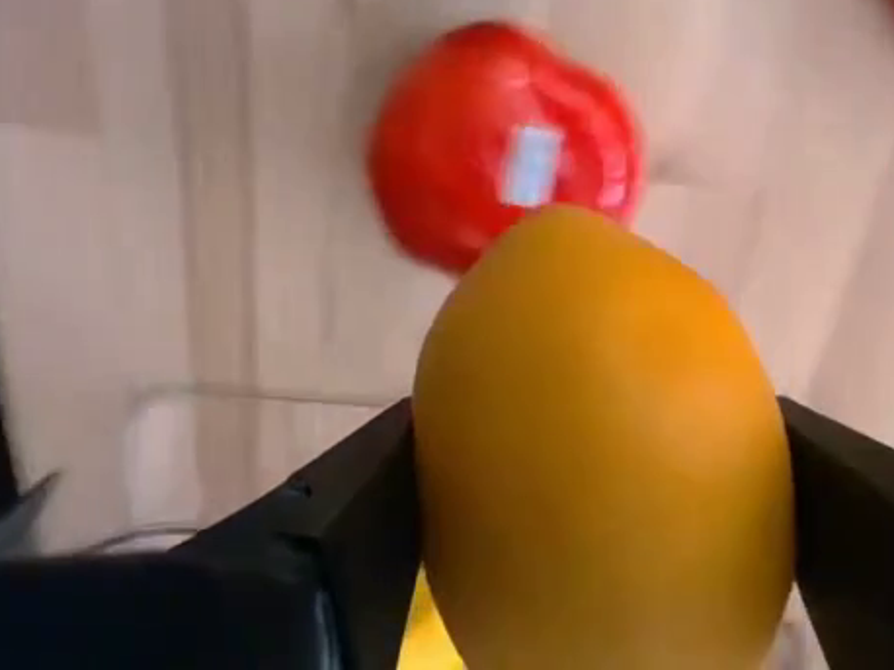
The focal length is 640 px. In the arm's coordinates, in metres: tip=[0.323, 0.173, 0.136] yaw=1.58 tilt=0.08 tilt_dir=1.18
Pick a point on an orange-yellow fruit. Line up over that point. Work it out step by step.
Orange-yellow fruit: pixel (600, 436)
Going straight down, the gripper lands at: (600, 429)
Offset right in the image: about -0.006 m
Offset up in the image: about 0.017 m
Image right, in the arm's axes = (cos(yaw), sin(yaw)) = (cos(1.58), sin(1.58)) = (-0.009, 1.000)
Image up, in the arm's axes = (-sin(yaw), cos(yaw)) = (-1.000, -0.009)
Move = offset right * image right + offset up * image up = -0.006 * (-0.009, 1.000) + 0.017 * (-1.000, -0.009) = (-0.017, -0.006) m
New position = tip + move = (0.323, 0.173) + (-0.017, -0.006) = (0.306, 0.167) m
Distance to move = sqrt((-0.017)^2 + (-0.006)^2) = 0.018 m
Lined up before moving (within 0.02 m)? 0.018 < 0.02, so yes
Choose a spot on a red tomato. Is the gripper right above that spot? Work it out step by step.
Red tomato: pixel (502, 143)
Going straight down, the gripper lands at: (600, 429)
Offset right in the image: about -0.015 m
Offset up in the image: about 0.038 m
Image right, in the arm's axes = (cos(yaw), sin(yaw)) = (cos(1.58), sin(1.58)) = (-0.009, 1.000)
Image up, in the arm's axes = (-sin(yaw), cos(yaw)) = (-1.000, -0.009)
Move = offset right * image right + offset up * image up = -0.015 * (-0.009, 1.000) + 0.038 * (-1.000, -0.009) = (-0.038, -0.015) m
New position = tip + move = (0.323, 0.173) + (-0.038, -0.015) = (0.285, 0.158) m
Distance to move = sqrt((-0.038)^2 + (-0.015)^2) = 0.041 m
Lined up (within 0.02 m)? 0.041 >= 0.02, so no
